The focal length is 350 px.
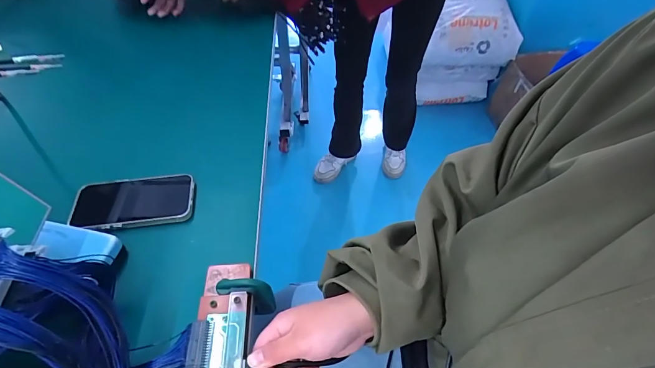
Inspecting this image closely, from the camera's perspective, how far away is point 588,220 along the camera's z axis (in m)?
0.204

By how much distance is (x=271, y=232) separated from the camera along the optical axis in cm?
127.5

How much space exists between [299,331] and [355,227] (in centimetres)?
109.6

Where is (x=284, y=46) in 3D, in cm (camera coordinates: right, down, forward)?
(-18.9, -59.7, 154.6)

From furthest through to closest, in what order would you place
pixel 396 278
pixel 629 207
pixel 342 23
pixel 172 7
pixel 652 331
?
pixel 342 23, pixel 172 7, pixel 396 278, pixel 629 207, pixel 652 331

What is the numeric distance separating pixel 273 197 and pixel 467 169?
3.338 feet

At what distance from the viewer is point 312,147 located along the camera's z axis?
1.506 metres

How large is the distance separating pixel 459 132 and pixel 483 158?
1418mm

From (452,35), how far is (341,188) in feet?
2.599

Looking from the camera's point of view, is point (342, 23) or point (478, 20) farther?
point (478, 20)

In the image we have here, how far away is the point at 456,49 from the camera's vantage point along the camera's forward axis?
1521mm

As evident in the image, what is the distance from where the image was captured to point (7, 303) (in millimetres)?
259

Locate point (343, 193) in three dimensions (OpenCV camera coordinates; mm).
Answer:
(65, 37, 1423)

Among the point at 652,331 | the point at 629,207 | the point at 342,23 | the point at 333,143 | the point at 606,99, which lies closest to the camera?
the point at 652,331

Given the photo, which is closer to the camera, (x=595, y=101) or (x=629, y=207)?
(x=629, y=207)

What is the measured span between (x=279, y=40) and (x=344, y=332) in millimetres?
1391

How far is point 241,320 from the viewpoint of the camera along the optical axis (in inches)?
14.02

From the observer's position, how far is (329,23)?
0.867 metres

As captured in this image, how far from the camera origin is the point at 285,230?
130.1cm

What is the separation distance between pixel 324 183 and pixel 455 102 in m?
0.836

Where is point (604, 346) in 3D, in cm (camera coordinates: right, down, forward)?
(13.7, 8.1, 17.7)

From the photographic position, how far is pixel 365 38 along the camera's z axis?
1113 millimetres

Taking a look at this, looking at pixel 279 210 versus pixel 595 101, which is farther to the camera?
pixel 279 210
